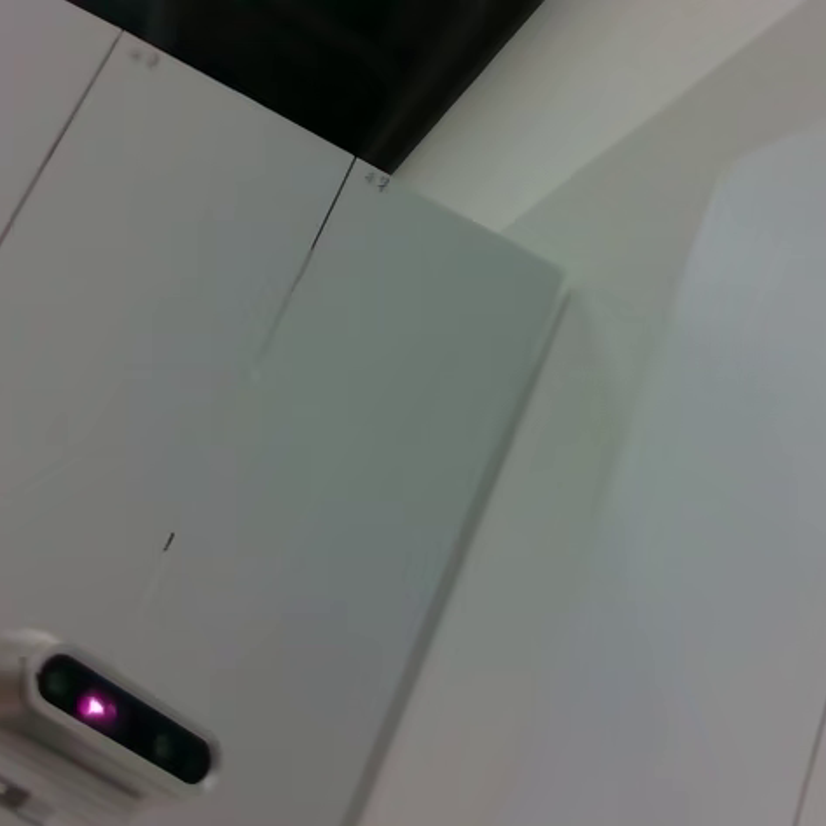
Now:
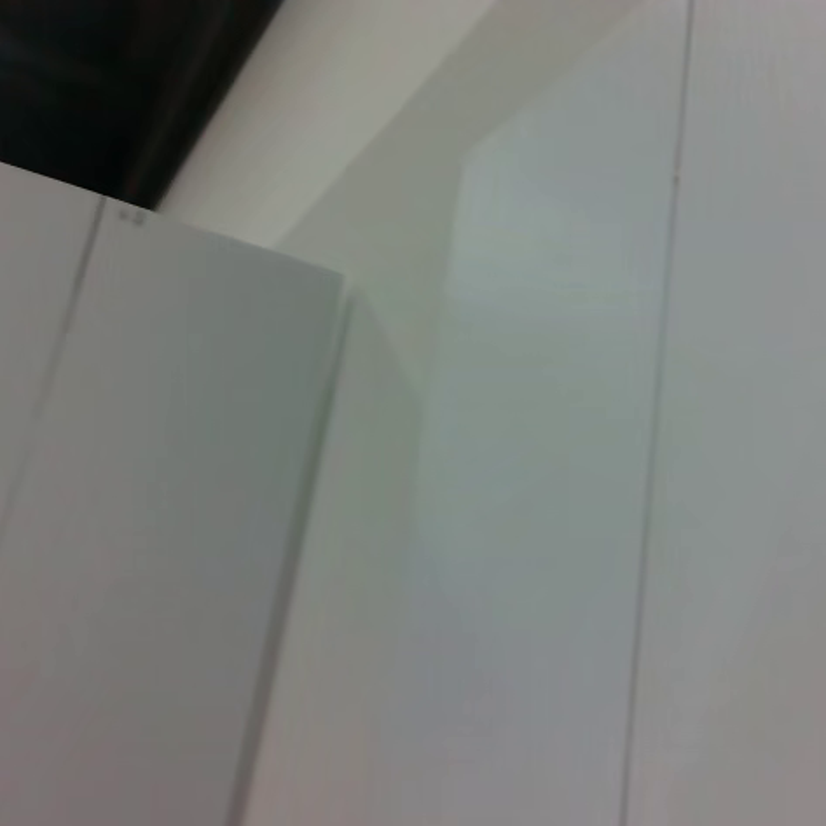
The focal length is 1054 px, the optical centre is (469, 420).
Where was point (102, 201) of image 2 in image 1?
[353, 162]
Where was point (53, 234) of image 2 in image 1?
[304, 185]
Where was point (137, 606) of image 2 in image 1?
[310, 548]
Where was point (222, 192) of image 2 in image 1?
[457, 171]
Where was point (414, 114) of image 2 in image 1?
[671, 123]
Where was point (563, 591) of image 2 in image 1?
[740, 630]
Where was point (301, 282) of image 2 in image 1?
[522, 270]
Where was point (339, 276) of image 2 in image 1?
[560, 272]
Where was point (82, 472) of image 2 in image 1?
[287, 412]
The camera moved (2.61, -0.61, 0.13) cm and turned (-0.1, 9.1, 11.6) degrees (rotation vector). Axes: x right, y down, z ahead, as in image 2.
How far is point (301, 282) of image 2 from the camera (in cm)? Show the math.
In image 1: (522, 270)
Lens distortion: small
Corrected for the turn = (522, 270) rotated by (0.1, -9.1, -11.6) degrees = (323, 276)
Disparity in x = 323 - 301 = 22 px
Pixels from centre = 323 - 469 = -146 px
Depth = (focal length * move right - pixels from centre * move ahead) / disparity = (1054 * 2.61 - (-146) * 0.13) / 22 = (2750.94 - (-18.98)) / 22 = 2769.92 / 22 = 125.9 cm
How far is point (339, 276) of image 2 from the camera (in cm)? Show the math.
In image 1: (560, 272)
Lens distortion: small
Corrected for the turn = (560, 272) rotated by (0.1, -9.1, -11.6) degrees = (361, 272)
Disparity in x = 361 - 339 = 22 px
Pixels from centre = 361 - 469 = -108 px
Depth = (focal length * move right - pixels from centre * move ahead) / disparity = (1054 * 2.61 - (-108) * 0.13) / 22 = (2750.94 - (-14.04)) / 22 = 2764.98 / 22 = 125.7 cm
